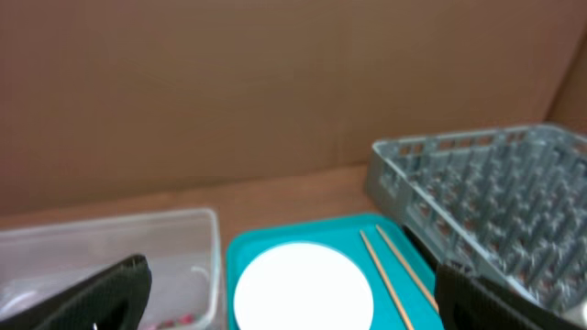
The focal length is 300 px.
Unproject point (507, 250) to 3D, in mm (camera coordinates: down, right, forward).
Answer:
(140, 353, 489)

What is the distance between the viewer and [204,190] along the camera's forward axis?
651 mm

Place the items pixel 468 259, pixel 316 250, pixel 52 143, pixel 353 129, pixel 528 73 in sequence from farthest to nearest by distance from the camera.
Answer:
pixel 528 73 > pixel 353 129 > pixel 52 143 > pixel 316 250 > pixel 468 259

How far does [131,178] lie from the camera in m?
0.61

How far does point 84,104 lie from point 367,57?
546 mm

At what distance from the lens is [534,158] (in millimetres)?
712

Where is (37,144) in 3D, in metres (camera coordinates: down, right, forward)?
(-0.040, -0.470, 0.537)

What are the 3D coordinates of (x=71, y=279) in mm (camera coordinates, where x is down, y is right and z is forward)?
(166, -329, 433)

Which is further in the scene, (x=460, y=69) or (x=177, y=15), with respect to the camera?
(x=460, y=69)

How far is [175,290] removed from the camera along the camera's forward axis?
0.43m

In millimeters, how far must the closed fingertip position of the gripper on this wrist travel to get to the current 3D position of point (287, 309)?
349

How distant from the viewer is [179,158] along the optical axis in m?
0.62

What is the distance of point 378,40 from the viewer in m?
0.61

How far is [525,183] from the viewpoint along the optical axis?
2.111ft

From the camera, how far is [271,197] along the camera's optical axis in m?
0.63

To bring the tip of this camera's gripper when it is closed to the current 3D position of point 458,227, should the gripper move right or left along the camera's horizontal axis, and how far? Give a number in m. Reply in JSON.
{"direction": "right", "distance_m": 0.227}

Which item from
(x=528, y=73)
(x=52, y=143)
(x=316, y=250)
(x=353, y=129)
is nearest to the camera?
(x=316, y=250)

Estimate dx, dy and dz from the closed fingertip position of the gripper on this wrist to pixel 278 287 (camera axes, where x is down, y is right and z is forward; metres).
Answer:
(0.143, -0.023, 0.339)

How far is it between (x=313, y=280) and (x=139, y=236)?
10.31 inches

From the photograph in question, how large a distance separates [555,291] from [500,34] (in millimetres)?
559

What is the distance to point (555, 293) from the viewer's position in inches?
16.62

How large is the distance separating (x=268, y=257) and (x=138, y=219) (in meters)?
0.20

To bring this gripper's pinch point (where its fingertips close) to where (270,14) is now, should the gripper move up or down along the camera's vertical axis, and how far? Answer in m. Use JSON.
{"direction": "up", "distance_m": 0.305}

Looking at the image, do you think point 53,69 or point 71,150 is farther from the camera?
point 71,150

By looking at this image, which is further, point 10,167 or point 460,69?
point 460,69

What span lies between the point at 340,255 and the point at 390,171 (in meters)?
0.20

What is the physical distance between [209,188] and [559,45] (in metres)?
0.93
